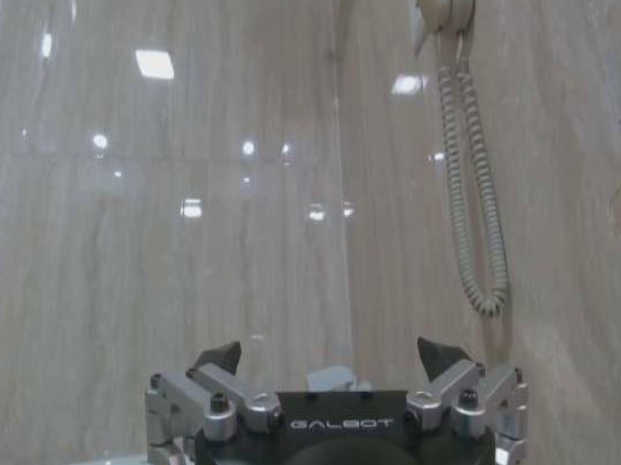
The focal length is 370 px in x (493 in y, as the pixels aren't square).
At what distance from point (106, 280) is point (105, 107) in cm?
31.7

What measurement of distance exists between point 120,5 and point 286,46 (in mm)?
429

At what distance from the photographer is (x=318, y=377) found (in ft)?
2.713

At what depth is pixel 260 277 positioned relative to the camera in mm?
862

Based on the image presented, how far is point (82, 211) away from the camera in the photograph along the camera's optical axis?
82.2 centimetres

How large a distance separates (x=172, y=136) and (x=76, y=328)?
0.382 m

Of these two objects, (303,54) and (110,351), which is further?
(303,54)

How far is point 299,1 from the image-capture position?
1.023m

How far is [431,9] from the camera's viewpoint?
398 mm

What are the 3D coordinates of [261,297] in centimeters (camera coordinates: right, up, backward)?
(-11.4, -11.3, -85.2)

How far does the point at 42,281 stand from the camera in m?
0.775

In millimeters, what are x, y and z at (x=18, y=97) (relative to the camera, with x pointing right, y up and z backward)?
(-670, 232, -851)

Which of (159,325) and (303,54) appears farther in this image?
(303,54)

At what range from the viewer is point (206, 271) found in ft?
2.764

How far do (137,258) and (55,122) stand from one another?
12.32 inches

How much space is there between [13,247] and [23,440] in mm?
297

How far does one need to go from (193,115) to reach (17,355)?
533 millimetres

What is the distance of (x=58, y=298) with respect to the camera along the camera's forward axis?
773 millimetres

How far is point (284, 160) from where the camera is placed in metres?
0.939

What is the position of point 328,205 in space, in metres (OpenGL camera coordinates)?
(0.046, 0.052, -0.930)
